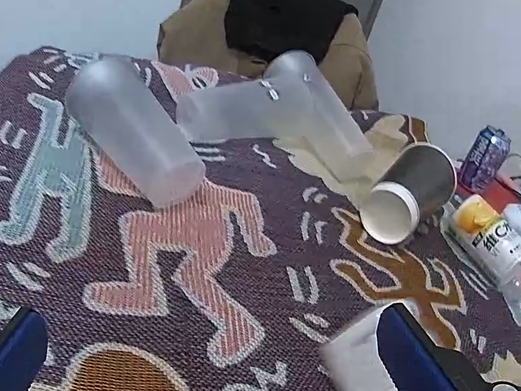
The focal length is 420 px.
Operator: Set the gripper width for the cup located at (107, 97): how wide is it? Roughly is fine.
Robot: 69 millimetres
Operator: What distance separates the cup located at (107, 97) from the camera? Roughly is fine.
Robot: 371 millimetres
